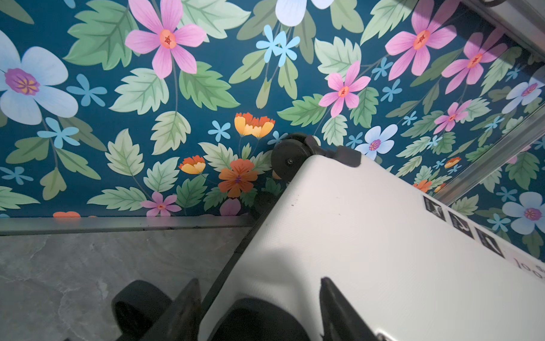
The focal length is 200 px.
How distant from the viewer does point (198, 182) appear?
0.325 metres

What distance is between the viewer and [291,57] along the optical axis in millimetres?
250

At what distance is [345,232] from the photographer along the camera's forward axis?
0.144 meters

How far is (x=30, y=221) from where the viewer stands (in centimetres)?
24.4

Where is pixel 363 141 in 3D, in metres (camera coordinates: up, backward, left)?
(0.050, -0.380, -0.168)

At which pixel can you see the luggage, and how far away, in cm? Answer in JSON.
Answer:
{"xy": [390, 258], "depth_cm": 14.0}

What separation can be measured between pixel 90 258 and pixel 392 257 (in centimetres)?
33.1

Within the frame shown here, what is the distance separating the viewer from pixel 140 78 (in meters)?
0.217

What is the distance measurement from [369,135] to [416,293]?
0.969ft

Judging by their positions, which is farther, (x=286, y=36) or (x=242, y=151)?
(x=242, y=151)

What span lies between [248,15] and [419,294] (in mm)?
263

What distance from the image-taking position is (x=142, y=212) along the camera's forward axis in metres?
0.306

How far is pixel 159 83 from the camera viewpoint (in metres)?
0.225

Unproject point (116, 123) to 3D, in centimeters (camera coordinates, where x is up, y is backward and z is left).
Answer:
(5.3, -23.7, 18.9)

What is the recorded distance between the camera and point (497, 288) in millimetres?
154

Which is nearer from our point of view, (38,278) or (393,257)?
(393,257)

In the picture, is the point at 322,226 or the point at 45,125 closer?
the point at 322,226

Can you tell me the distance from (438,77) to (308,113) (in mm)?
217
